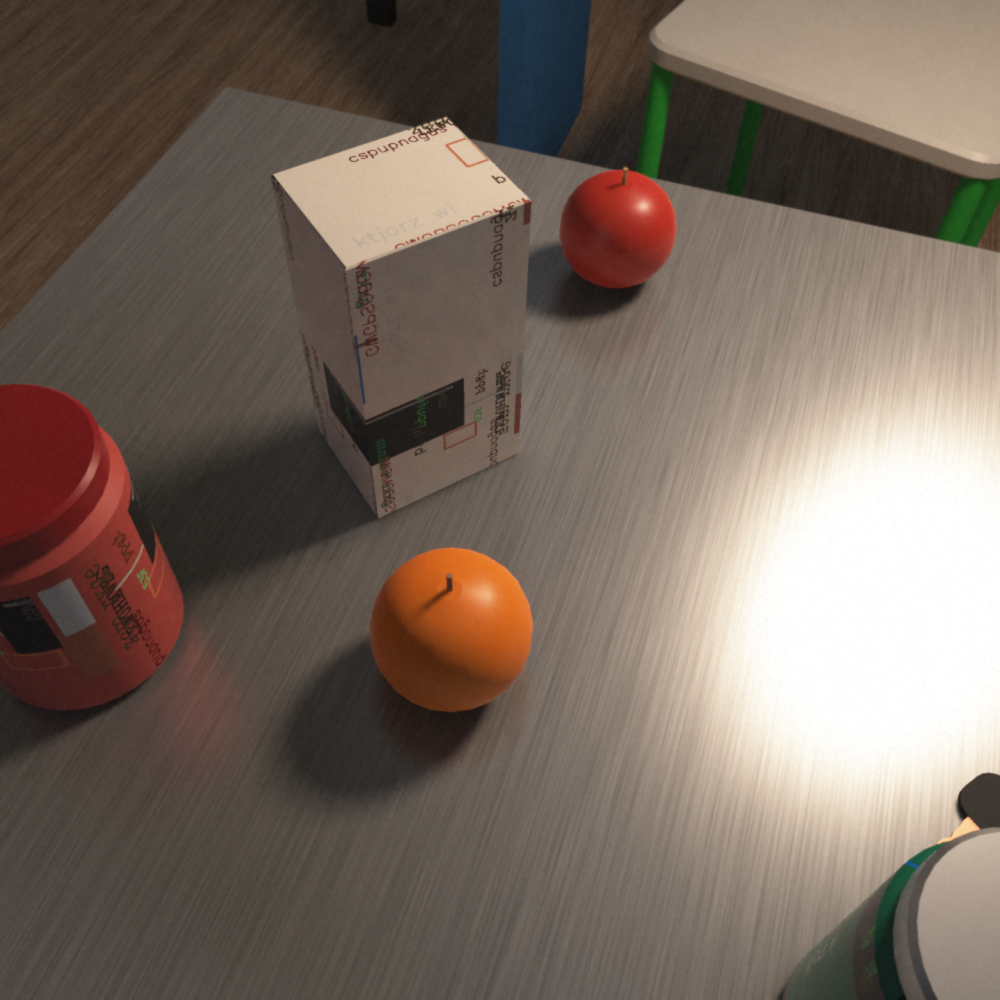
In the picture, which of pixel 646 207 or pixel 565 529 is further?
pixel 646 207

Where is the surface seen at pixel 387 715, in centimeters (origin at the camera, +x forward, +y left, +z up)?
(44.1, 4.9, -9.4)

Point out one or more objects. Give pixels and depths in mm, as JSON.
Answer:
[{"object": "box", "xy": [410, 307], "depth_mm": 410}]

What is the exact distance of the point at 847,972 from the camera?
29.9 cm

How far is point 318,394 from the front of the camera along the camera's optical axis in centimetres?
50.4

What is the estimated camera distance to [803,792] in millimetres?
424

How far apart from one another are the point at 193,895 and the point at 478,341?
257 mm

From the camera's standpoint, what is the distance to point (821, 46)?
1.170 metres

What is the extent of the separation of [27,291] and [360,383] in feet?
4.447

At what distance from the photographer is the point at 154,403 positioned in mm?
549

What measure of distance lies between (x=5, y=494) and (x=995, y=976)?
34.0 centimetres

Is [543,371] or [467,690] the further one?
[543,371]

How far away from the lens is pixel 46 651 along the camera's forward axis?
1.293ft

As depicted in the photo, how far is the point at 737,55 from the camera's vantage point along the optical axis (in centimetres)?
115.5

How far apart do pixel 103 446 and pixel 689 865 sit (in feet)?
0.922

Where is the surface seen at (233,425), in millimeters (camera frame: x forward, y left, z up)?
(540, 143, 40)

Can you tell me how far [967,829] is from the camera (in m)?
0.413

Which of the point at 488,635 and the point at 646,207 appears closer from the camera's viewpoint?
the point at 488,635
